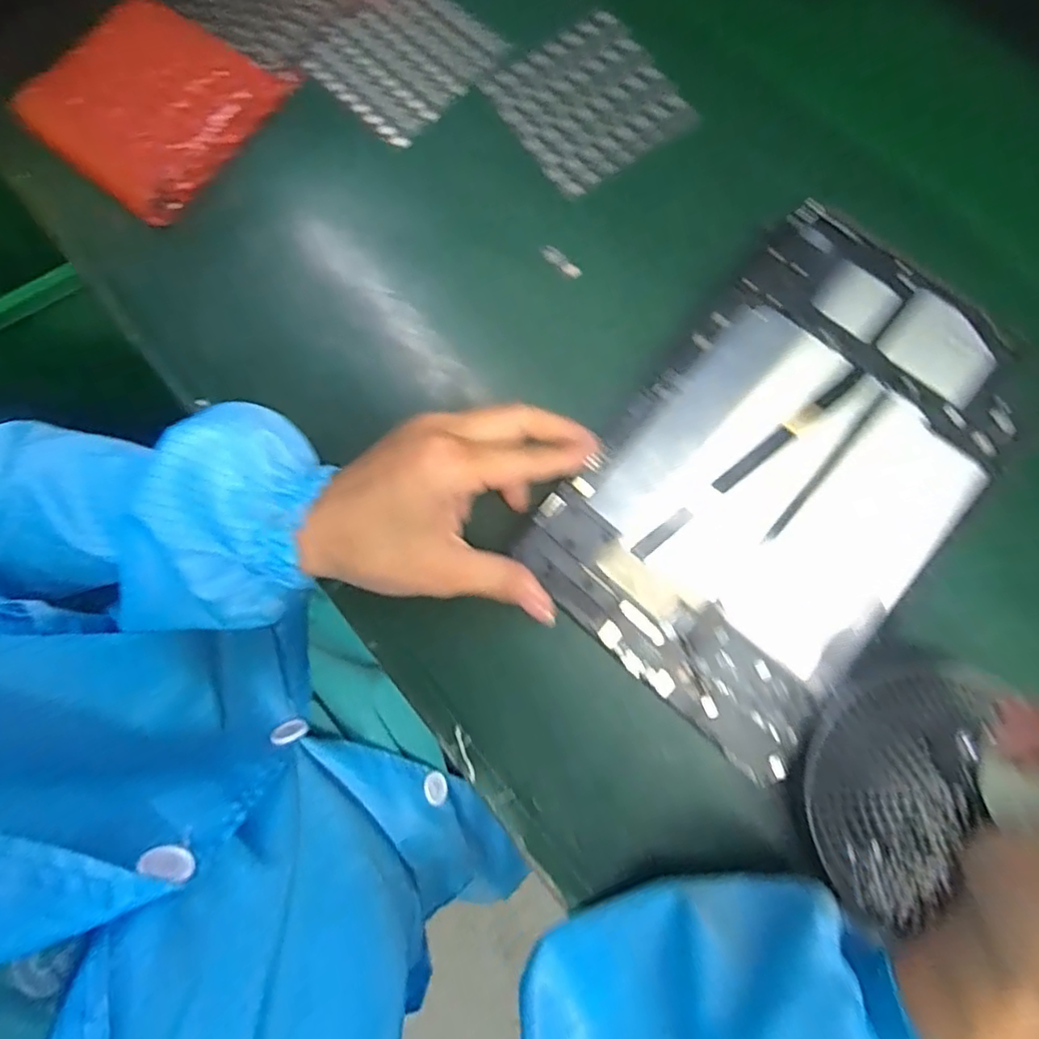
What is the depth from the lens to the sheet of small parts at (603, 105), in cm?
37.5
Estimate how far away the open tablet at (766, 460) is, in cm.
29.1
